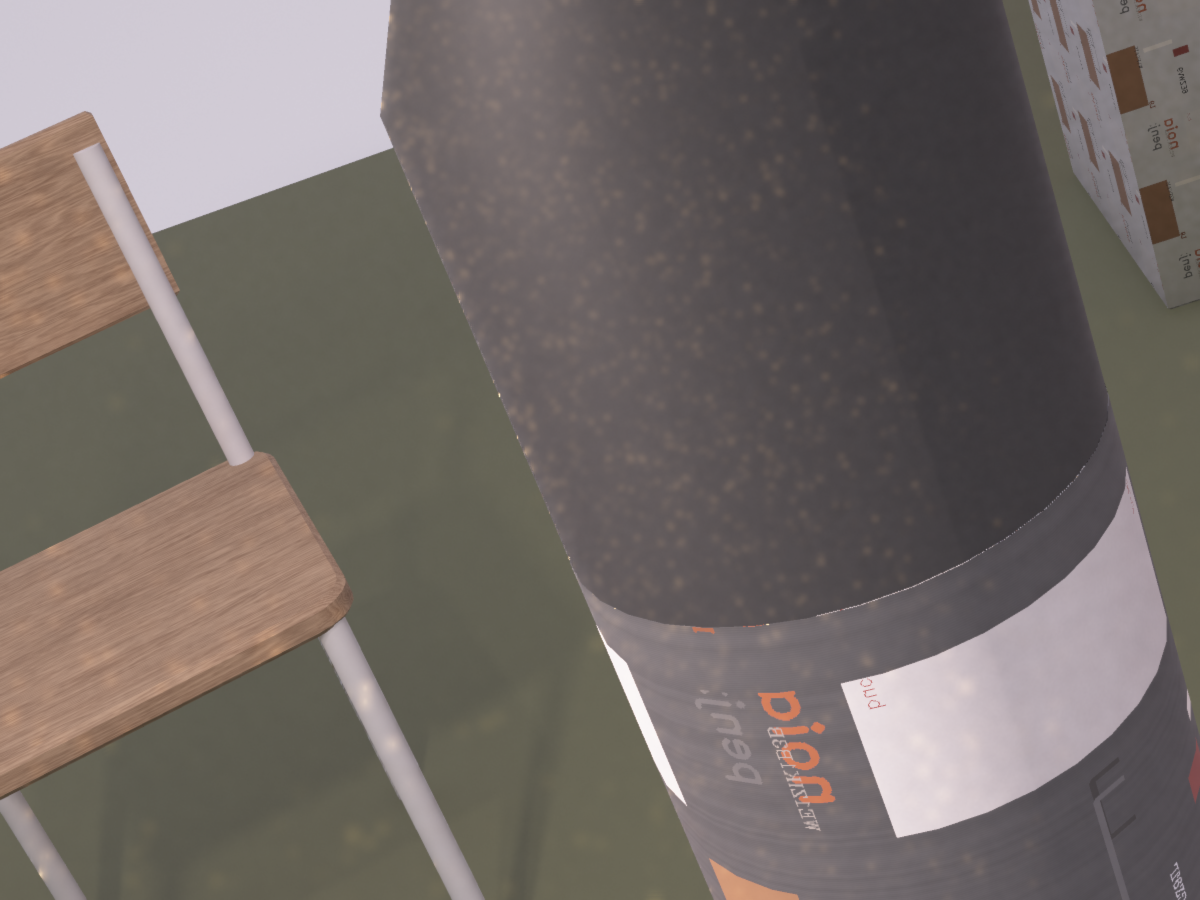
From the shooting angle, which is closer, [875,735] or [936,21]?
[936,21]

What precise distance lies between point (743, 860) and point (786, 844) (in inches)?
0.49

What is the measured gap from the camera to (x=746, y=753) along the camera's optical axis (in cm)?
28.2

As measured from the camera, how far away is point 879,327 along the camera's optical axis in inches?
9.70

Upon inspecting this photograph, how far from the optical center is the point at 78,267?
1882 mm

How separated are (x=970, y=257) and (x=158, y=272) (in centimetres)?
172.8

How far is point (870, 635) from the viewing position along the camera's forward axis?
0.868ft

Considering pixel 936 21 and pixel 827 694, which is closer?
pixel 936 21

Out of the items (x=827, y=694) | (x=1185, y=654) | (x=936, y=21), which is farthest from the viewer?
(x=1185, y=654)

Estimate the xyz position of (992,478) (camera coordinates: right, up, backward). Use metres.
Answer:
(0.054, -0.004, -0.260)

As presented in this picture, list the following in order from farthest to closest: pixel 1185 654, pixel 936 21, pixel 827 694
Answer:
pixel 1185 654 > pixel 827 694 > pixel 936 21

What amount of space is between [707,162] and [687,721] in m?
0.09

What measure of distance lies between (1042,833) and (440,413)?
287.0 cm

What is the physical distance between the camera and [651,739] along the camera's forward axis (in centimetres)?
30.5

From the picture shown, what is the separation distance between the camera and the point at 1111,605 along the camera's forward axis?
0.28m

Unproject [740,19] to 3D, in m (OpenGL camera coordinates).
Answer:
(0.017, 0.052, -0.229)

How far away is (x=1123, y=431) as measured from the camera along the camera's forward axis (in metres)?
2.33

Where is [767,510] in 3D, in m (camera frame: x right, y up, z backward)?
(0.023, -0.008, -0.257)

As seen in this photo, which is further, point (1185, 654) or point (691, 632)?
point (1185, 654)

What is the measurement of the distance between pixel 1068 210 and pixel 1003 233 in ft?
9.20

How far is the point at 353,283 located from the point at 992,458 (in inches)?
144.65

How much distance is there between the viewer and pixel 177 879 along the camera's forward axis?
2.21 meters

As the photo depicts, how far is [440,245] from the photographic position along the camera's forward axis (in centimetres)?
26.8
